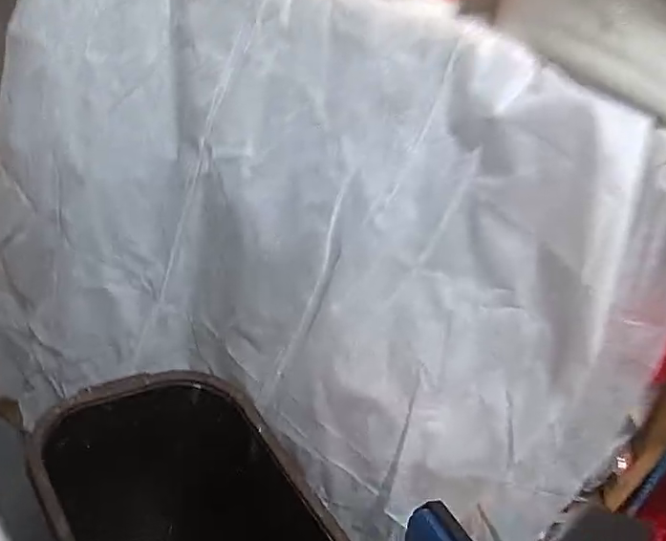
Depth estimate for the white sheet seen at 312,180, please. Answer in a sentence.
Measured from the camera, the white sheet seen at 312,180 is 0.470 m away.

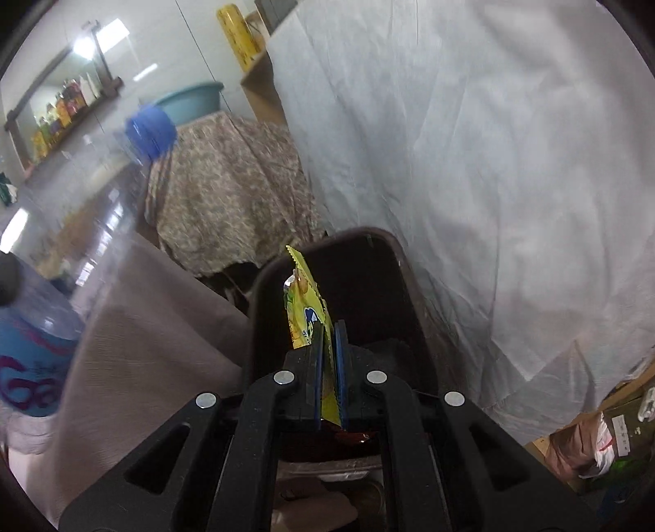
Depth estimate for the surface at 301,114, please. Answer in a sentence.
Measured from the camera, the surface at 301,114 is 0.415 m away.

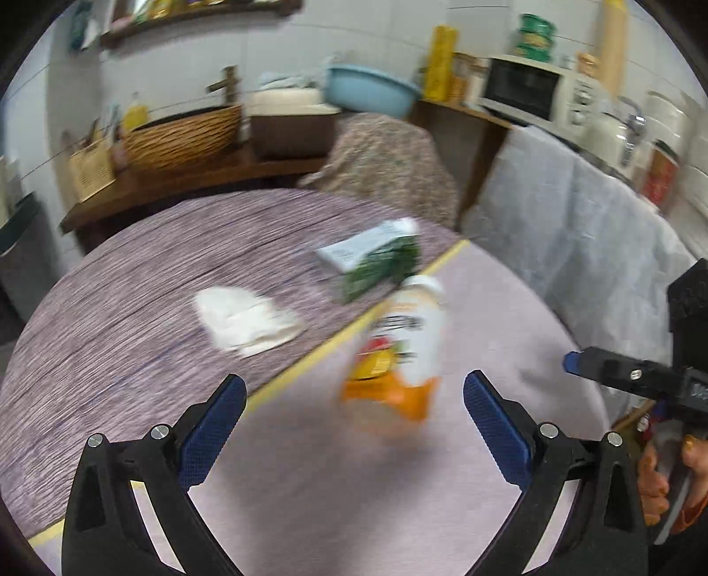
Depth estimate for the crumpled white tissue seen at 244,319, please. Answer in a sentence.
Measured from the camera, the crumpled white tissue seen at 244,319 is 0.212 m away.

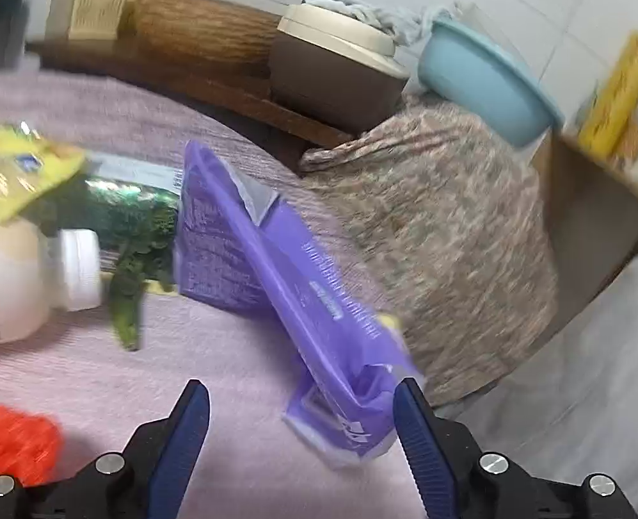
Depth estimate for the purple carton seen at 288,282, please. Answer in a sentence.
Measured from the camera, the purple carton seen at 288,282 is 0.147 m away.

